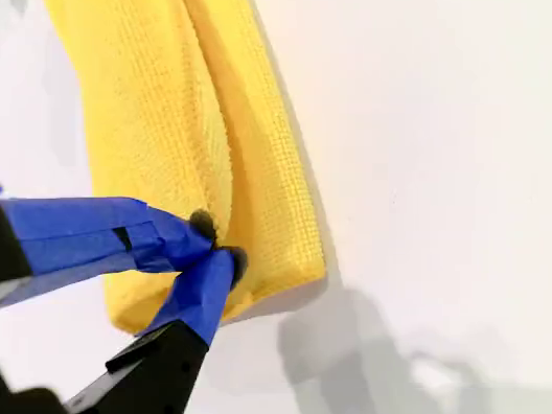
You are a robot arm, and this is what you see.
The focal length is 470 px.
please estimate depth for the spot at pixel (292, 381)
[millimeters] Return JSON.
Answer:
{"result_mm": 174}
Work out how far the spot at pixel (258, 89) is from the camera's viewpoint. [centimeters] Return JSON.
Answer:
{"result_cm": 17.0}
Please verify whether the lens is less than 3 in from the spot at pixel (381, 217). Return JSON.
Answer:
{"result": false}
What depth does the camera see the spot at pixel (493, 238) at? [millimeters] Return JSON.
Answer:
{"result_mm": 136}
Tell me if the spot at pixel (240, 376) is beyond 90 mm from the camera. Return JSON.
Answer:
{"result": true}
